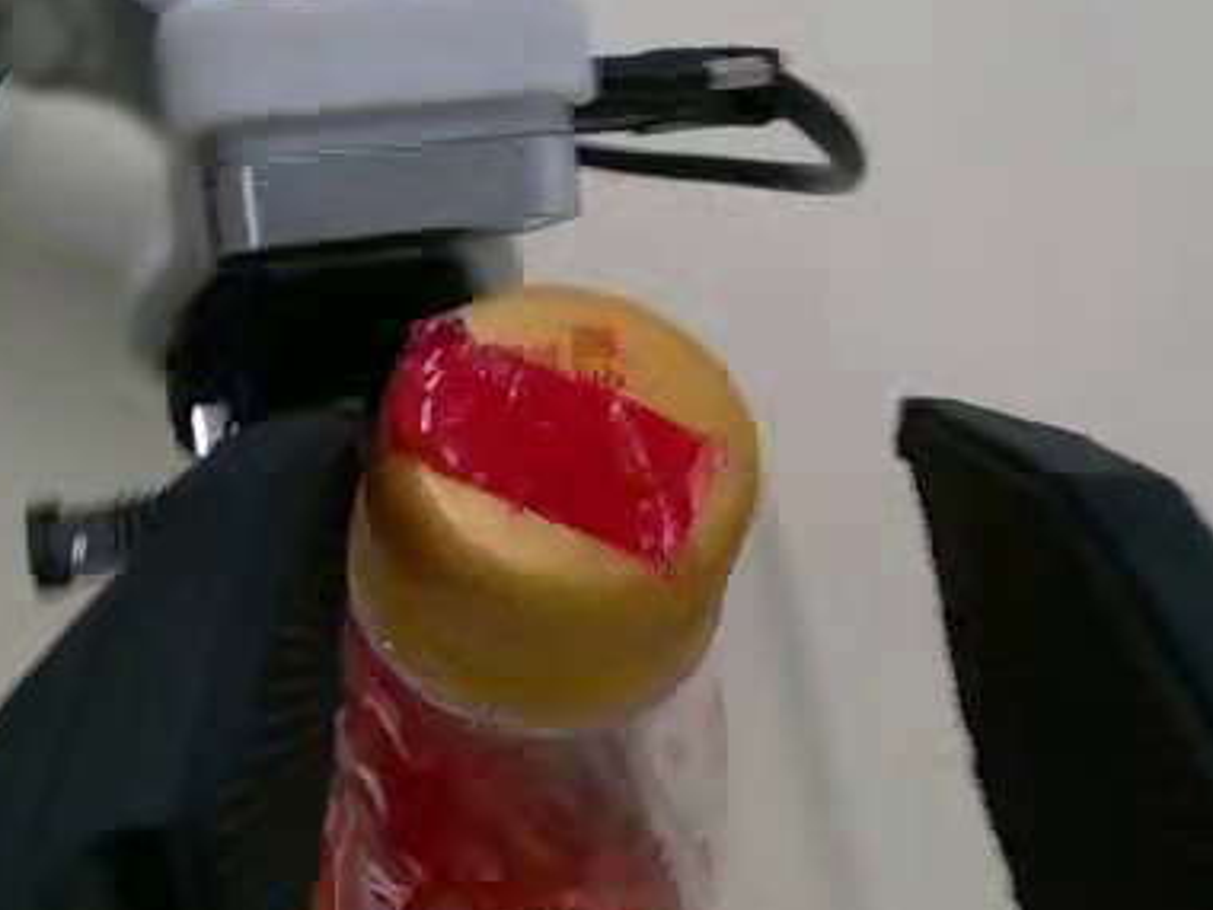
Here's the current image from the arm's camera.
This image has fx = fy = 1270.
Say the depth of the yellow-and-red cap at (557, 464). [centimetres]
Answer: Roughly 9.6 cm.
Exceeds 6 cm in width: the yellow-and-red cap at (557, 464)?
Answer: no
